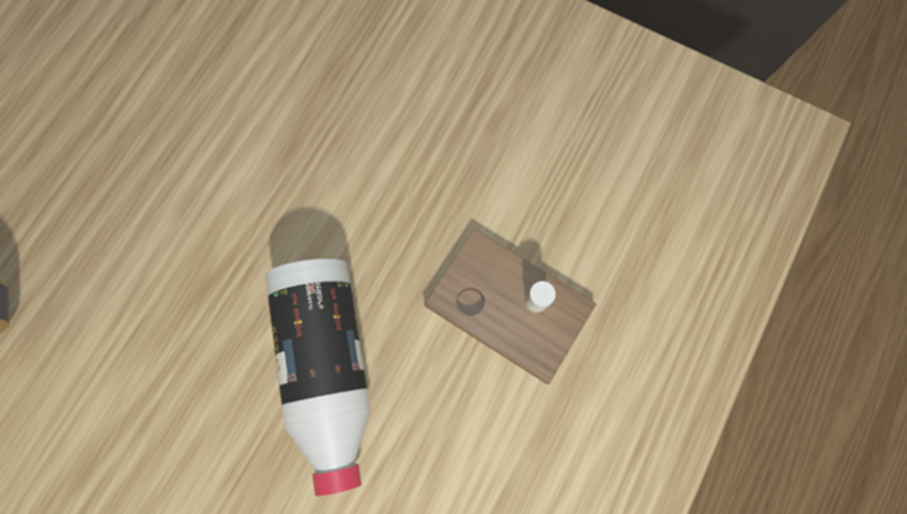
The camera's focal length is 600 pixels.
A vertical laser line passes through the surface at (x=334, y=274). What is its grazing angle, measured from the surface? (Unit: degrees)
40
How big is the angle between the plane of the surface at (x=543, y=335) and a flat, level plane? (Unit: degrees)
0
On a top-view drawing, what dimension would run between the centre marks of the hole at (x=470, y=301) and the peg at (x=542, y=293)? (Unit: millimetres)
47
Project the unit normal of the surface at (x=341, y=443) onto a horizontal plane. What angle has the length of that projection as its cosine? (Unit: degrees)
51
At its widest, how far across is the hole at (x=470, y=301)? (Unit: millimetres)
20
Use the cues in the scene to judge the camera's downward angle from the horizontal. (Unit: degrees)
77
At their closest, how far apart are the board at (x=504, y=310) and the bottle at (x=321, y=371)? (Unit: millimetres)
49
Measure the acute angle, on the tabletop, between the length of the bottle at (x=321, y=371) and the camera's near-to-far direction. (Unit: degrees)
12
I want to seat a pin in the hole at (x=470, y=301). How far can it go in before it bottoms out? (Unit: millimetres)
11
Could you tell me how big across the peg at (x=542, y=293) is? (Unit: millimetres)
16
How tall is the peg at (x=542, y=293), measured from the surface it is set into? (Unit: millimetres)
31
